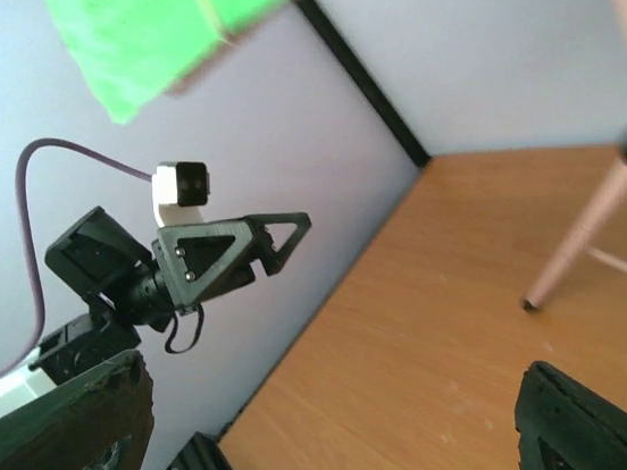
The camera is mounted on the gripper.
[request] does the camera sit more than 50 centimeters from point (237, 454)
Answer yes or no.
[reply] yes
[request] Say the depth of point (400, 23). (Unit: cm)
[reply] approximately 73.8 centimeters
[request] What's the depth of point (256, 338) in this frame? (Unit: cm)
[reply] approximately 87.6 centimeters
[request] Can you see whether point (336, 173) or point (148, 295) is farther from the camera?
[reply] point (336, 173)
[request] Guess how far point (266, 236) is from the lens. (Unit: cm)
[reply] approximately 43.9 centimeters
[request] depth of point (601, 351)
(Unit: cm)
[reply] approximately 45.0 centimeters
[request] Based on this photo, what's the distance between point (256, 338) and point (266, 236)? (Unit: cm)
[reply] approximately 48.5 centimeters
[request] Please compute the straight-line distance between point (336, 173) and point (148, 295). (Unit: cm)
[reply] approximately 56.8 centimeters
